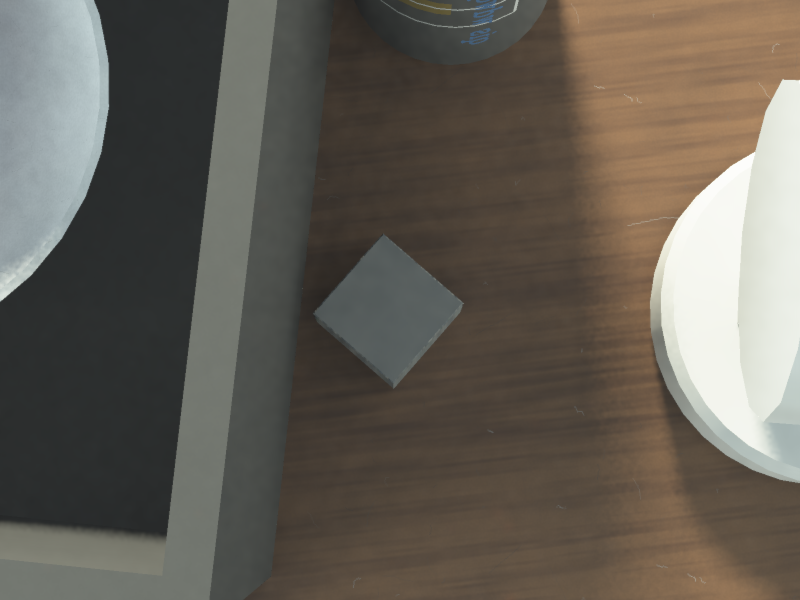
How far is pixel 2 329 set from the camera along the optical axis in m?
0.656

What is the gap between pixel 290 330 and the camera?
618mm

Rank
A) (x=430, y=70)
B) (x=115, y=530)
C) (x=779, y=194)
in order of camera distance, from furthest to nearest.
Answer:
(x=430, y=70) > (x=115, y=530) > (x=779, y=194)

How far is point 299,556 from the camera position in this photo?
0.651 metres

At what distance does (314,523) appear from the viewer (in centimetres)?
65.2

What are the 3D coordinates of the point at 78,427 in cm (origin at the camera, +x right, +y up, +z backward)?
(-12.2, -4.8, -65.3)

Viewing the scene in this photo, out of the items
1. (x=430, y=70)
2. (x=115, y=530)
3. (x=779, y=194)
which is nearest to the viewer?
(x=779, y=194)

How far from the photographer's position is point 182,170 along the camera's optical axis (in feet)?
2.172

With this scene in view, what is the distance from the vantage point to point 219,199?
0.442 meters

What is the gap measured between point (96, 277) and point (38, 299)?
0.024m

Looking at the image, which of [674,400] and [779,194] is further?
[674,400]

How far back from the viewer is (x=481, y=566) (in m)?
0.650

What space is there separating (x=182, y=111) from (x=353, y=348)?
0.121m

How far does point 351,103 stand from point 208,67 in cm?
5.7

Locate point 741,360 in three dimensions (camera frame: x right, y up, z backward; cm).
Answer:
(10.4, -1.8, -52.7)

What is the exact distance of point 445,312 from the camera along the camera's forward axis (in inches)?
24.45

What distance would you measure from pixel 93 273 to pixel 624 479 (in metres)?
0.217

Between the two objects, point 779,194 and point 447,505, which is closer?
point 779,194

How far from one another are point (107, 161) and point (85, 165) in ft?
0.292

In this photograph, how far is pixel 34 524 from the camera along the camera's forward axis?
60.8 cm

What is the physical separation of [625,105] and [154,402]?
214mm

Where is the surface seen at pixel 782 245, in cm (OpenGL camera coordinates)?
(10.6, 1.5, -48.0)

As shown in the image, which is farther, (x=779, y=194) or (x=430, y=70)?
(x=430, y=70)
